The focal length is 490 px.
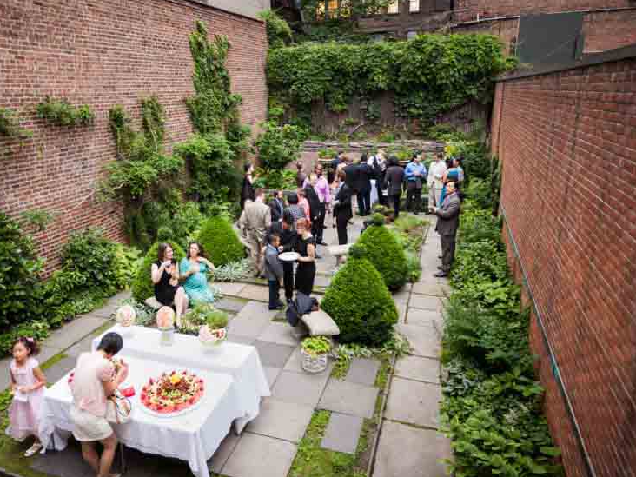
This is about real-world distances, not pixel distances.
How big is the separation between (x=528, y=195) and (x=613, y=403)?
192 inches

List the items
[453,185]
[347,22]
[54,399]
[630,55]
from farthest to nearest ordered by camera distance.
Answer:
[347,22], [453,185], [54,399], [630,55]

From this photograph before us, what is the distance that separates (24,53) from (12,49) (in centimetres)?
27

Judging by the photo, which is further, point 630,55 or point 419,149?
point 419,149

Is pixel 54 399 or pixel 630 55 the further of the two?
pixel 54 399

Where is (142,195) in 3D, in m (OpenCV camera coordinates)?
(-4.37, -1.06, 11.67)

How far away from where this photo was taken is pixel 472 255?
31.6ft

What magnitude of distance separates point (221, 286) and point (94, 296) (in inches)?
97.8

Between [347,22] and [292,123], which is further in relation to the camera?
[347,22]

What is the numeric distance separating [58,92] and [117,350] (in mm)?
6932

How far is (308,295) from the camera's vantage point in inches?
314

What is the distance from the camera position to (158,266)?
7420 millimetres

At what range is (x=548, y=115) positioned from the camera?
266 inches

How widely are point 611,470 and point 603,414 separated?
0.36m

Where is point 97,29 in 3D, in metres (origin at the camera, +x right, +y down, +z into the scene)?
(-4.76, -4.53, 10.04)

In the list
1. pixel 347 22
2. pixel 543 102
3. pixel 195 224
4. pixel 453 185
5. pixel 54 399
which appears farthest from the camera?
pixel 347 22

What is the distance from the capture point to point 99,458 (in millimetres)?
5107

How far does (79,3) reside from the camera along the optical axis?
9.50 meters

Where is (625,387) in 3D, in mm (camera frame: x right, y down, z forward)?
(1833, 893, 3142)

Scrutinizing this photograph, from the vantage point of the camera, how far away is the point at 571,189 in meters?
5.01

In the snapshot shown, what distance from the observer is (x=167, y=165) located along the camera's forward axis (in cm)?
1184

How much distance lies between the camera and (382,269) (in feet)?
30.1

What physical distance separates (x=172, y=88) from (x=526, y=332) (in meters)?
10.7
